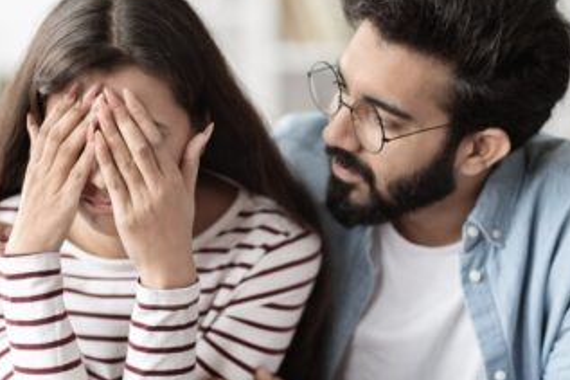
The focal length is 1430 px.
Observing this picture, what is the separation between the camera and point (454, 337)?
69.5 inches

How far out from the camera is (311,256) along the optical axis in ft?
5.77

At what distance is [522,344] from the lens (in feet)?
5.65

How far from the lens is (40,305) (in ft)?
5.13

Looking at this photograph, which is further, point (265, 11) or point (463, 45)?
point (265, 11)

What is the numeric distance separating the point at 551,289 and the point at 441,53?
12.2 inches

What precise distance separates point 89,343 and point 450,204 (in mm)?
481

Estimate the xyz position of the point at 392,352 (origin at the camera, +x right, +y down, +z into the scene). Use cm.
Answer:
(13, 20, 177)

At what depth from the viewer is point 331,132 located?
172 centimetres

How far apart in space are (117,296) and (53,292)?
152mm

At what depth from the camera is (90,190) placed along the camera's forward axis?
165cm

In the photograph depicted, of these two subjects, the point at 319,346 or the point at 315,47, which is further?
the point at 315,47

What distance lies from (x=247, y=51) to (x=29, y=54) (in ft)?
9.12

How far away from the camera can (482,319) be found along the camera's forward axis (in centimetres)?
172

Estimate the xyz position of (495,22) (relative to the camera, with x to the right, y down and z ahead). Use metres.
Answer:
(0.25, -0.20, 1.69)

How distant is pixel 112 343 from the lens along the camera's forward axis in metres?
1.69

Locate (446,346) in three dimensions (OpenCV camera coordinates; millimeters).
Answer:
(201, 194, 1769)

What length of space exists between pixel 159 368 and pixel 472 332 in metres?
0.41

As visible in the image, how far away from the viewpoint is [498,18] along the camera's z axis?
66.6 inches

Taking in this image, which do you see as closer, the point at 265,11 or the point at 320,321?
the point at 320,321

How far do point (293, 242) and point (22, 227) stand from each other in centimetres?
35
